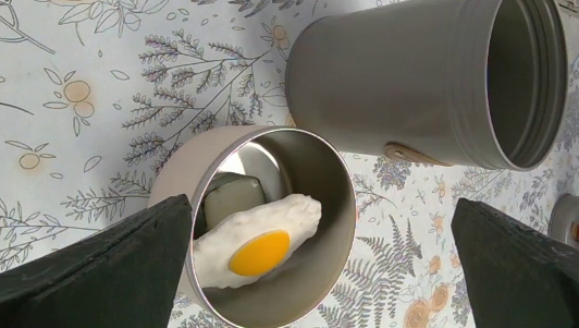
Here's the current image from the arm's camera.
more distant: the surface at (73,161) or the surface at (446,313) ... The surface at (446,313)
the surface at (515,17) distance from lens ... 0.28 metres
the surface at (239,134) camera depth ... 0.26 metres
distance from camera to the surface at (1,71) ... 0.23 metres
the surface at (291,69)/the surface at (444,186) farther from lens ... The surface at (444,186)
